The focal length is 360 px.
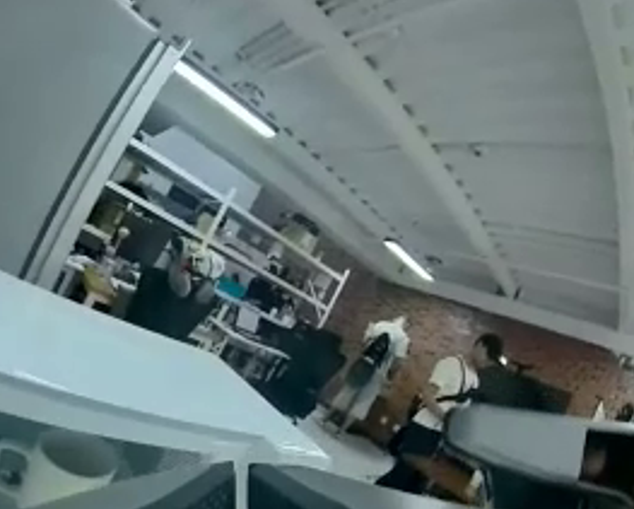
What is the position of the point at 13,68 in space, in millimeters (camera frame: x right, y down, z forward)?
(-449, -299, 410)

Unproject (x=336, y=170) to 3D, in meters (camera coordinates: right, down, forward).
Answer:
(0.250, -1.039, 4.492)

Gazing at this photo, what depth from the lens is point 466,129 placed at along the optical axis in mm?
2763

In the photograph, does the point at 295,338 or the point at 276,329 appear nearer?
the point at 295,338

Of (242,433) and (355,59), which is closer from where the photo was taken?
(242,433)

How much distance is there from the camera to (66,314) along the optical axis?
0.356m

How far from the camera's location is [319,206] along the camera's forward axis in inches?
201.00

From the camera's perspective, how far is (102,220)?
9.564 ft

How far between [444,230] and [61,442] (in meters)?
4.774

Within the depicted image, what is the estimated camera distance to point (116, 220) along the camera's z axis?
2.684 metres

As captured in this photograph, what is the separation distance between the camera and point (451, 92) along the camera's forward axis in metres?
2.470

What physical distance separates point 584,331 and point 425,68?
13.305 ft

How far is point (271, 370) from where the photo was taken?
3.941m

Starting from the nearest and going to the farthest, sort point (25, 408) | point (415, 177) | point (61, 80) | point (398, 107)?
point (25, 408) → point (61, 80) → point (398, 107) → point (415, 177)

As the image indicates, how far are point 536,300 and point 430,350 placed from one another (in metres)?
1.739

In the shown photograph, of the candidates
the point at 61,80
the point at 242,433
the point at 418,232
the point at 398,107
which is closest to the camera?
the point at 242,433

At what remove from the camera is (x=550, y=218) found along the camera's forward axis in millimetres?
3235

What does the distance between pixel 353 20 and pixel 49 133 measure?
7.555 ft

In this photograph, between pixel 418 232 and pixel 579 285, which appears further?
pixel 418 232

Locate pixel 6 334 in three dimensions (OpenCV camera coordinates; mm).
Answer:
(-247, 62, 224)

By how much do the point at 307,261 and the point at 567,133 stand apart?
3.171 m

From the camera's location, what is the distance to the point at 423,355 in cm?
547.8

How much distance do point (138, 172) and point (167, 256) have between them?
1.784 meters
